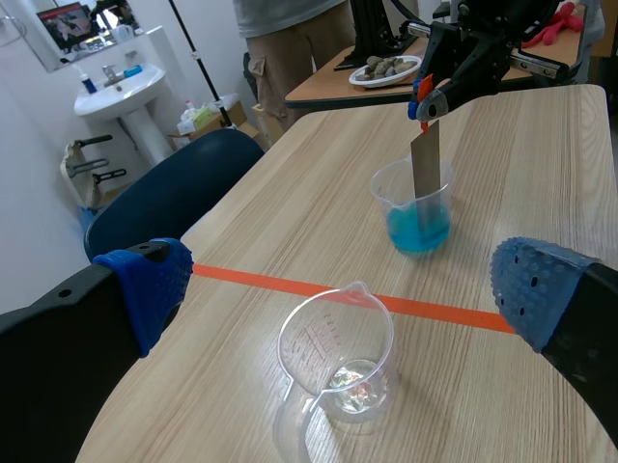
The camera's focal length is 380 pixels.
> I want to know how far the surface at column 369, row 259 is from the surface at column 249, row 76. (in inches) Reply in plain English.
The 3D distance between the surface at column 369, row 259 and the surface at column 249, row 76 comes to 96.7 in.
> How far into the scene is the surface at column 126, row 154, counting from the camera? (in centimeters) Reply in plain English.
The camera is separated from the surface at column 126, row 154 by 247.4 cm.
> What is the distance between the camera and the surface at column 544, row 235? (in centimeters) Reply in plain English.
From the viewpoint of this photo, the surface at column 544, row 235 is 42.0 cm away.
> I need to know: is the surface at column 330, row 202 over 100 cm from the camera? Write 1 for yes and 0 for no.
0
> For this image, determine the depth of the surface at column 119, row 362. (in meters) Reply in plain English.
In this image, the depth of the surface at column 119, row 362 is roughly 0.087 m.
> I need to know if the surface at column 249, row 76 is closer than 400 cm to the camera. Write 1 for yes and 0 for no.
1
